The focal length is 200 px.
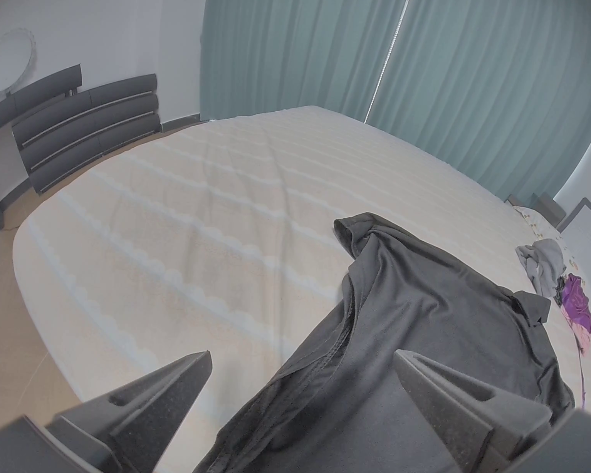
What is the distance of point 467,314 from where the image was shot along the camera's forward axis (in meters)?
0.21

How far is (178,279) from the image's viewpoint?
7.32 inches

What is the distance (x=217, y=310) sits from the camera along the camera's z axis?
0.567 feet

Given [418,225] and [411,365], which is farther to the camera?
[418,225]

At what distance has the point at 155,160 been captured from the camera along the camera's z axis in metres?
0.34

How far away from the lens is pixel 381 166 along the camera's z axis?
0.54m

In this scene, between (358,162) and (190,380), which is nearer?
(190,380)

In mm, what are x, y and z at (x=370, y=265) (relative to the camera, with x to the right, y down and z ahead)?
(92, 35, 233)

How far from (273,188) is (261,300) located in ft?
0.66

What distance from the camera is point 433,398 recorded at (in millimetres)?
47

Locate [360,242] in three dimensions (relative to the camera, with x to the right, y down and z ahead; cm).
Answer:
(9.1, 0.7, 27.1)

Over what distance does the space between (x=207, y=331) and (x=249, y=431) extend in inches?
3.59

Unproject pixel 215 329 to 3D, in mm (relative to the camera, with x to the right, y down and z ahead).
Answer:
(-73, 82, 160)

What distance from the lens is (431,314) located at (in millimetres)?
203

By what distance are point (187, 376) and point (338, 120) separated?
1119mm

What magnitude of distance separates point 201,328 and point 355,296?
0.487ft

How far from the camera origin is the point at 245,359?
147 millimetres

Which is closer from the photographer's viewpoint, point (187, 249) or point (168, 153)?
point (187, 249)

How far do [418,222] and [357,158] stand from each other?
0.27m

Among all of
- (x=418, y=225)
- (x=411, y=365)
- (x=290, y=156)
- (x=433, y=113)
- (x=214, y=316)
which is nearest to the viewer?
(x=411, y=365)

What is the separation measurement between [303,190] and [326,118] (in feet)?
2.53

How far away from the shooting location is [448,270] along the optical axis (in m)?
0.27

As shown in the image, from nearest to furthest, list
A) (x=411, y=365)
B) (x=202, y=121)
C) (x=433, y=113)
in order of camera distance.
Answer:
1. (x=411, y=365)
2. (x=433, y=113)
3. (x=202, y=121)
